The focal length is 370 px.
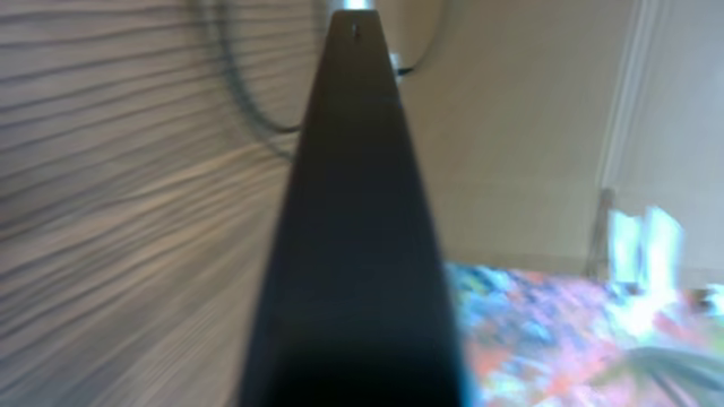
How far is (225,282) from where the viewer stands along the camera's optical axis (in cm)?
26.0

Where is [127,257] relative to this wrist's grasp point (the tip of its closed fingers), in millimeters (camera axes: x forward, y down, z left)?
(87, -7, 117)

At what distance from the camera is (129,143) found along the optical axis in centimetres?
17.9

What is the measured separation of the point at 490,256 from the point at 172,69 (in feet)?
2.731

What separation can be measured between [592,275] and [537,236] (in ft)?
0.510

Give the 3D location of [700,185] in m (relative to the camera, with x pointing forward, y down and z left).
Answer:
(0.720, -0.036, -0.669)

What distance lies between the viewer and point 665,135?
70.5 cm

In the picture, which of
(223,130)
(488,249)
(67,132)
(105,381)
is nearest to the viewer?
(67,132)

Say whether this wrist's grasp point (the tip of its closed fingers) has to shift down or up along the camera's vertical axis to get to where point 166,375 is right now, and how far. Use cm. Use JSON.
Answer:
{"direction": "down", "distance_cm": 6.7}

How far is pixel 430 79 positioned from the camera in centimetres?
79.1

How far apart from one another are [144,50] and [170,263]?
0.115 metres

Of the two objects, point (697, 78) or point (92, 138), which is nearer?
point (92, 138)

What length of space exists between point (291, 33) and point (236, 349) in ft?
1.016

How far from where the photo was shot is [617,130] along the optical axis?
2.375ft

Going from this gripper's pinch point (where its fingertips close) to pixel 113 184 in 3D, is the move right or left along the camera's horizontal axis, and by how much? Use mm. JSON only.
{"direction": "left", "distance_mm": 117}

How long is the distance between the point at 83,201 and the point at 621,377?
1185 millimetres

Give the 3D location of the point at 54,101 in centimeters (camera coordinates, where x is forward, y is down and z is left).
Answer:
(14.6, -4.2, 12.4)

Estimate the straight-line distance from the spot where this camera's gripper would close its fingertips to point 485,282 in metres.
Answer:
0.901

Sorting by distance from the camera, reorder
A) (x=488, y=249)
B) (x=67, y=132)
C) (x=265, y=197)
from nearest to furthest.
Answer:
(x=67, y=132)
(x=265, y=197)
(x=488, y=249)

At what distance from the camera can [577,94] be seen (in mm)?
720

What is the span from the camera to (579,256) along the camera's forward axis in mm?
836

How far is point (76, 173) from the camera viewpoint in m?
0.156

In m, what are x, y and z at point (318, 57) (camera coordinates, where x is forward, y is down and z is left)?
(0.376, -0.151, 0.046)

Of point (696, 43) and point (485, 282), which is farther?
point (485, 282)

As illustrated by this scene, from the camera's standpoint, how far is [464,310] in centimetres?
97.3

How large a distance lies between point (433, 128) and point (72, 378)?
764 mm

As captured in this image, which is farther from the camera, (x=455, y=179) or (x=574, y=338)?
(x=574, y=338)
